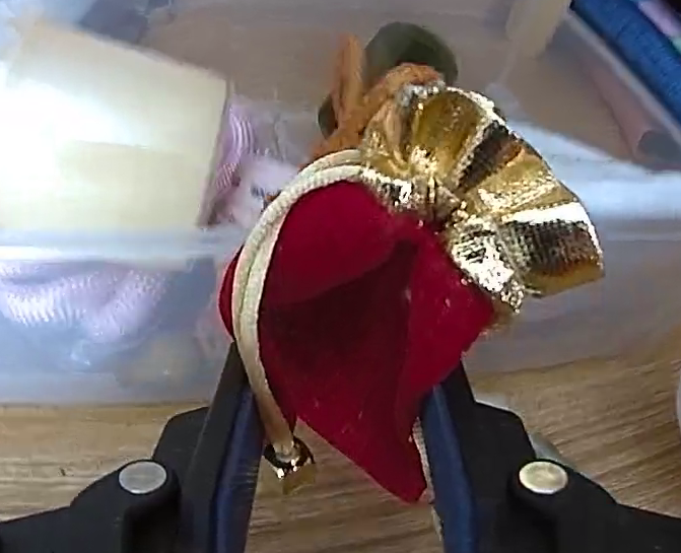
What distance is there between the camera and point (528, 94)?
0.935ft

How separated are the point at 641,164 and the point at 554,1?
0.326 feet

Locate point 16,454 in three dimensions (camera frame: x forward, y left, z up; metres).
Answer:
(0.158, 0.092, -0.053)

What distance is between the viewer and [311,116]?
283 millimetres

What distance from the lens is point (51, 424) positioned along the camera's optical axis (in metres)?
0.167

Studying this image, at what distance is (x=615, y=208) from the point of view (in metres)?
0.148

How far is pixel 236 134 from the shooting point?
0.174m

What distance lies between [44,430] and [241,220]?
8.5 cm

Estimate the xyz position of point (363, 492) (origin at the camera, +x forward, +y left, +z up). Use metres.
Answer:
(0.175, -0.007, -0.063)

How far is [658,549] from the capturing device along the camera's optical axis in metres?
0.070

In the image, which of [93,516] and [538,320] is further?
[538,320]

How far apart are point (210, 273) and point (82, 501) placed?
64 millimetres

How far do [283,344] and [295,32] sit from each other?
19.2cm

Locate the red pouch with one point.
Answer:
(347, 319)

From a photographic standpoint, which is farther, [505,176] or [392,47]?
[392,47]

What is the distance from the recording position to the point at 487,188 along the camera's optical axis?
0.089 metres

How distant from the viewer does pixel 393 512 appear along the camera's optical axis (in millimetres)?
173
